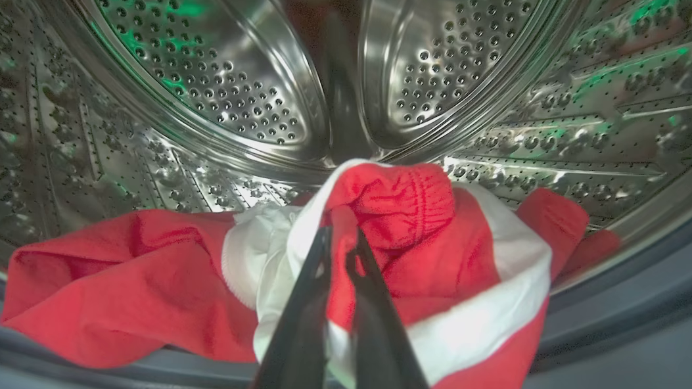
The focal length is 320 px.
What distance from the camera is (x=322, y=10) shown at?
1.109 ft

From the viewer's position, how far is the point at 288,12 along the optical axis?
1.122 feet

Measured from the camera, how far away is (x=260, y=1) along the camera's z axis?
0.333m

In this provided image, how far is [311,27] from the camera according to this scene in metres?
0.351

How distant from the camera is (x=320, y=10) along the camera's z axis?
0.338 m
